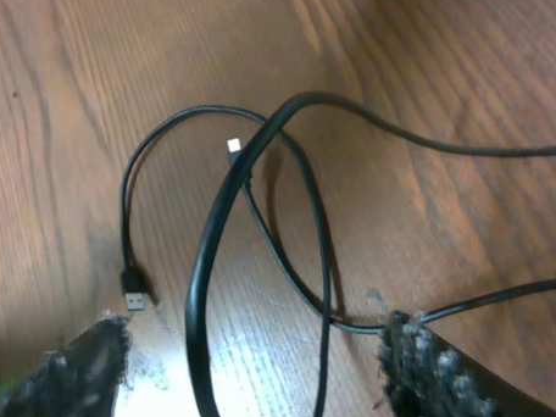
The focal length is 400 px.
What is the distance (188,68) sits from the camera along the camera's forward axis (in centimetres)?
31.5

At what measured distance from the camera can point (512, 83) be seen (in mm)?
242

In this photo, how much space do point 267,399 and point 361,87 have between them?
20.9 cm

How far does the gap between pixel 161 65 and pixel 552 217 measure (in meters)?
0.292

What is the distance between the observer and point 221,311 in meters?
0.263

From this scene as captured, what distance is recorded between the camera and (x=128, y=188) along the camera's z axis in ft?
1.009

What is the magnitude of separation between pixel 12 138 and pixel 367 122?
332 millimetres

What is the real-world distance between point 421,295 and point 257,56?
201mm

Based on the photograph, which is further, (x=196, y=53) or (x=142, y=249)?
(x=196, y=53)

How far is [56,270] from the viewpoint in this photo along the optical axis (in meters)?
0.312

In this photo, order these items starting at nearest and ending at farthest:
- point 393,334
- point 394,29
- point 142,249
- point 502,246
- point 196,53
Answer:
point 393,334, point 502,246, point 394,29, point 142,249, point 196,53

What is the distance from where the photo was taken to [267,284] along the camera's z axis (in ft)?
0.846

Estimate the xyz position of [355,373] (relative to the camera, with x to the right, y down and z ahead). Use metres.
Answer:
(0.044, 0.095, 0.232)

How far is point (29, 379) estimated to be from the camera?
6.1 cm

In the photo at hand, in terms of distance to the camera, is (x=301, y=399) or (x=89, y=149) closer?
(x=301, y=399)

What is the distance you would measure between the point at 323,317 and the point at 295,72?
6.67 inches

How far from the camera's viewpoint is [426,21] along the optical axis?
0.266 metres

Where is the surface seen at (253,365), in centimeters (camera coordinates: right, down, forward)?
(-1.6, 9.9, 24.9)

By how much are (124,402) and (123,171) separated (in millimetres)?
174

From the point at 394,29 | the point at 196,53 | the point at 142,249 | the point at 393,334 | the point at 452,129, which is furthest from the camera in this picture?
the point at 196,53

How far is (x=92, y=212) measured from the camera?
314mm

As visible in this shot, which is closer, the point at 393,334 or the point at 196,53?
the point at 393,334

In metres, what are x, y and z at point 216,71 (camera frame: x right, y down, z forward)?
(-0.049, -0.107, 0.306)
